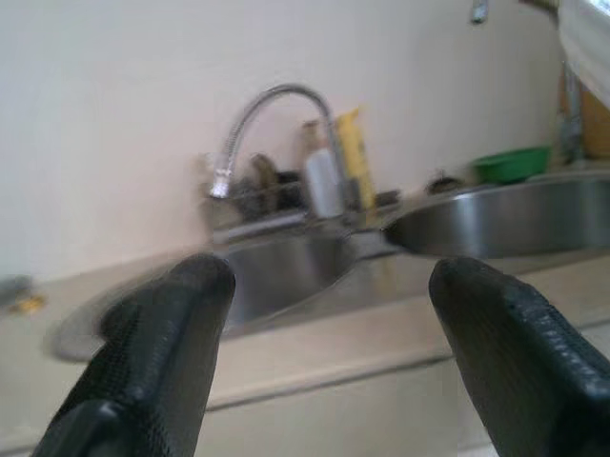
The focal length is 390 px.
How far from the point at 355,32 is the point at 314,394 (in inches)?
27.76

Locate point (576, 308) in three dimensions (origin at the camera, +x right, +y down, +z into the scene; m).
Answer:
(0.175, 0.053, 0.250)

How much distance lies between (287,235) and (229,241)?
0.116m

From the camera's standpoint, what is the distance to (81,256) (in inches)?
32.02

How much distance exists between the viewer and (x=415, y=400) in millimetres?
250

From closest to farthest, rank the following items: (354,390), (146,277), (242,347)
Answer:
1. (354,390)
2. (242,347)
3. (146,277)

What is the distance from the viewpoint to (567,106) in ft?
2.377

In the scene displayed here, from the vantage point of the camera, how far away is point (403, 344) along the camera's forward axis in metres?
0.260

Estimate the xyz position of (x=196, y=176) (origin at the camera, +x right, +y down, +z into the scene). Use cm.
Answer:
(-22.0, -10.3, 78.1)

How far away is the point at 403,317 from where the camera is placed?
0.295m

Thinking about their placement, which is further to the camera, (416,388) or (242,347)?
(242,347)

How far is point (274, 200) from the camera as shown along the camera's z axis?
0.727 m

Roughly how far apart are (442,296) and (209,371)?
0.058 meters

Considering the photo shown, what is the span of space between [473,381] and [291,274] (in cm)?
61.9

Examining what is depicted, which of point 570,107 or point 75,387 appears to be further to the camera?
point 570,107

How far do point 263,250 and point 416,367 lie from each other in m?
0.487

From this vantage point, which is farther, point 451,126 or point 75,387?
point 451,126

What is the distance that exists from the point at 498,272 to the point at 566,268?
27.5 cm

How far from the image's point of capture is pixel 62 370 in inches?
13.90

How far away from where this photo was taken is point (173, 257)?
753mm

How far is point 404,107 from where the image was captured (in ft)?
2.523

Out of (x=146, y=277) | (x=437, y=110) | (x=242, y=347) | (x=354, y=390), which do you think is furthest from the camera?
(x=437, y=110)

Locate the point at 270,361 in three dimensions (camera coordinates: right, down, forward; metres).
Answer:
(-0.026, 0.097, 0.281)
